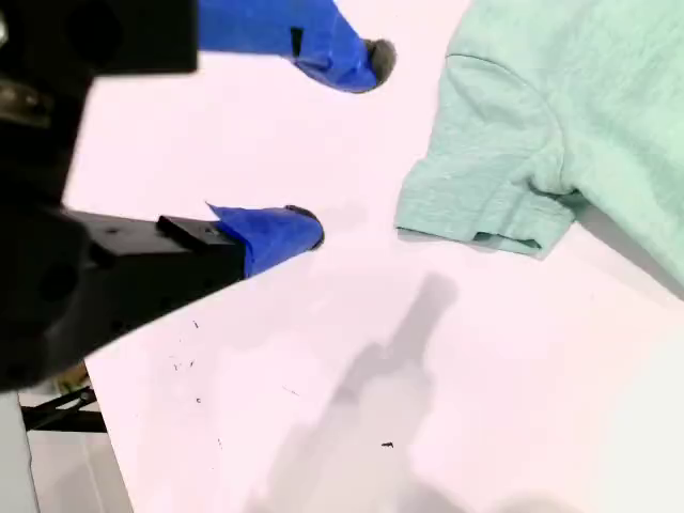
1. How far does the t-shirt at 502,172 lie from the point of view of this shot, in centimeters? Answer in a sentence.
The camera is separated from the t-shirt at 502,172 by 16.8 cm.
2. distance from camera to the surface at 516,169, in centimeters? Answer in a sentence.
Looking through the camera, the surface at 516,169 is about 16.5 cm away.
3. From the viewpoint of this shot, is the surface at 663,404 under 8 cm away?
No
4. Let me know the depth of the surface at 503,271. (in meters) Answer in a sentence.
The camera sees the surface at 503,271 at a depth of 0.163 m.
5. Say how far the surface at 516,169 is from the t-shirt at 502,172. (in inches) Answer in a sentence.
The Euclidean distance from the surface at 516,169 to the t-shirt at 502,172 measures 0.2 in.
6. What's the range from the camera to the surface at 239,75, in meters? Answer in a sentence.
The camera is separated from the surface at 239,75 by 0.319 m.
